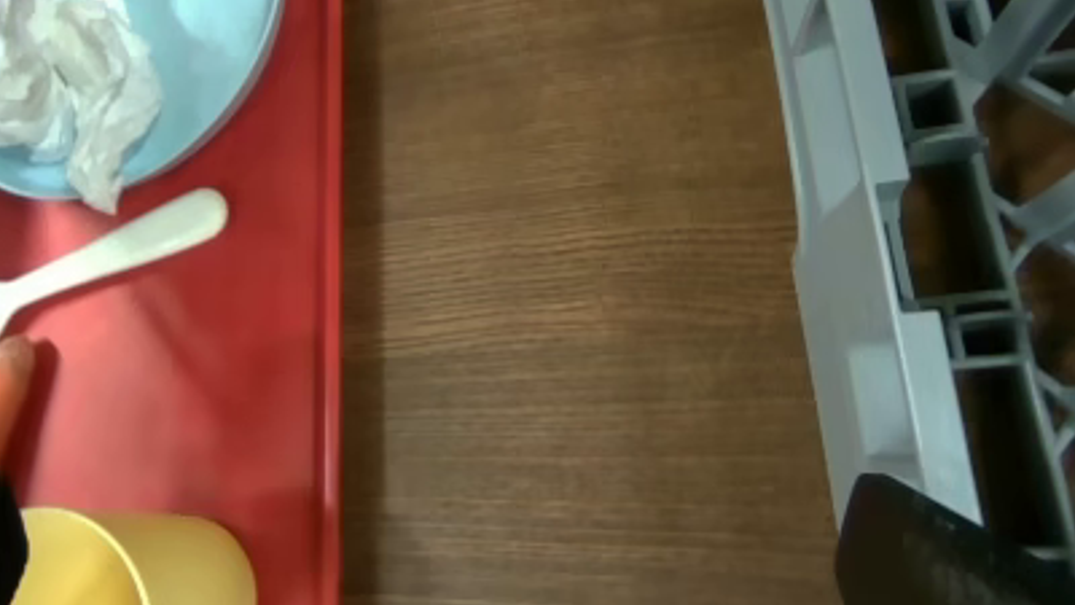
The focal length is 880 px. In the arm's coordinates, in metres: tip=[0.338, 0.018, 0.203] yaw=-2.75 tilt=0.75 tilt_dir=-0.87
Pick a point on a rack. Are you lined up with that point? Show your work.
Rack: pixel (1025, 116)
Where the gripper would land if it went straight down: (601, 469)
Offset right in the picture ≈ 0.139 m
Offset up in the picture ≈ 0.108 m
Picture right, in the arm's axes = (cos(yaw), sin(yaw)) = (cos(-2.75), sin(-2.75)) = (-0.924, -0.382)
Picture up, in the arm's axes = (-sin(yaw), cos(yaw)) = (0.382, -0.924)
Move = offset right * picture right + offset up * picture up = 0.139 * (-0.924, -0.382) + 0.108 * (0.382, -0.924) = (-0.087, -0.153) m
Goal = tip + move = (0.338, 0.018) + (-0.087, -0.153) = (0.251, -0.135) m
Distance to move = sqrt((-0.087)^2 + (-0.153)^2) = 0.176 m
Lined up (within 0.02 m)? 0.176 >= 0.02, so no
